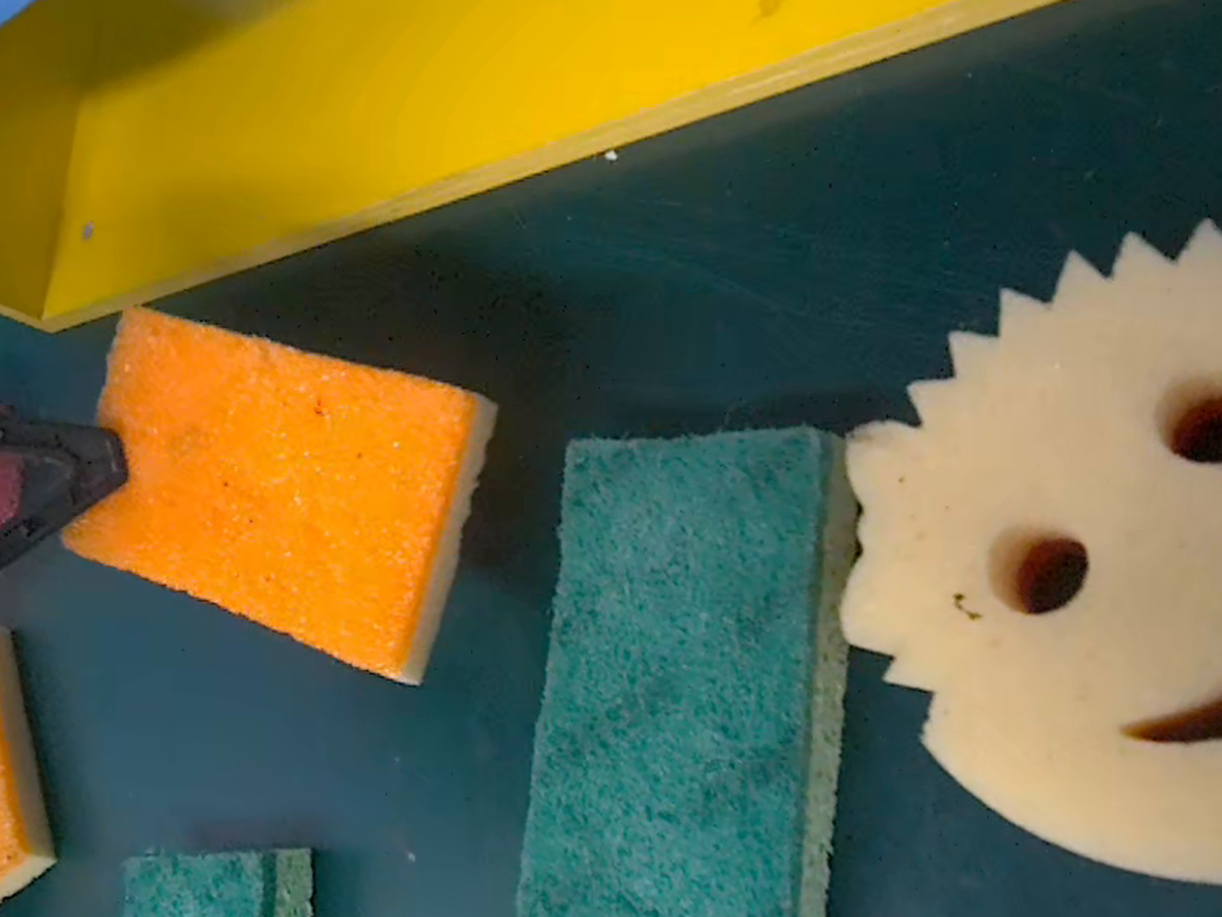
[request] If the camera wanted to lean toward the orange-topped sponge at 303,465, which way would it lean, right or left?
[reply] left
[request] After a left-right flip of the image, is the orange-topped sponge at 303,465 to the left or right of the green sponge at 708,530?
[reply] right
